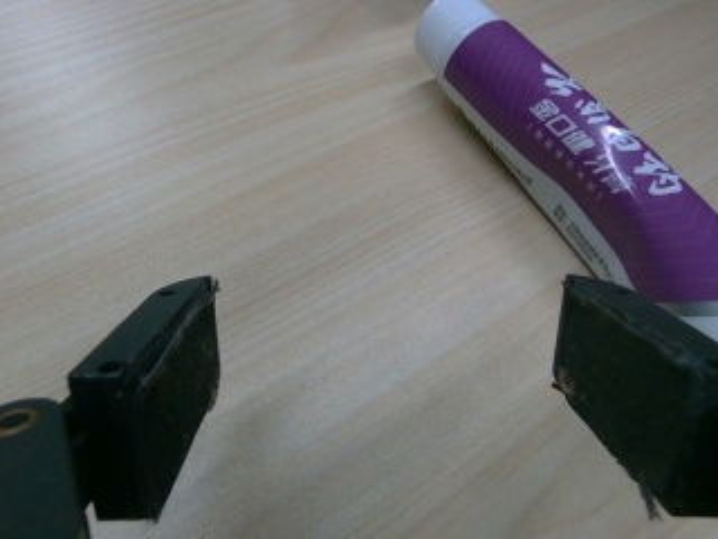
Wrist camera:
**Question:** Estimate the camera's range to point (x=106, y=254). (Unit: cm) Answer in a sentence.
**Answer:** Point (x=106, y=254) appears at a camera distance of 13.8 centimeters.

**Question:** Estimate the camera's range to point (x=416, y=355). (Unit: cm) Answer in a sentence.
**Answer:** Point (x=416, y=355) appears at a camera distance of 12.8 centimeters.

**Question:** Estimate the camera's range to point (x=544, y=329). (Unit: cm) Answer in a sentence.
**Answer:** Point (x=544, y=329) appears at a camera distance of 13.5 centimeters.

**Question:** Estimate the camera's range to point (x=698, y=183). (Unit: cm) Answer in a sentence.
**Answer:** Point (x=698, y=183) appears at a camera distance of 17.3 centimeters.

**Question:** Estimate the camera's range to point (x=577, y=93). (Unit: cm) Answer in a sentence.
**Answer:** Point (x=577, y=93) appears at a camera distance of 14.0 centimeters.

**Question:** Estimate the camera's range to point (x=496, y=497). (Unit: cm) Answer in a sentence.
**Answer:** Point (x=496, y=497) appears at a camera distance of 10.9 centimeters.

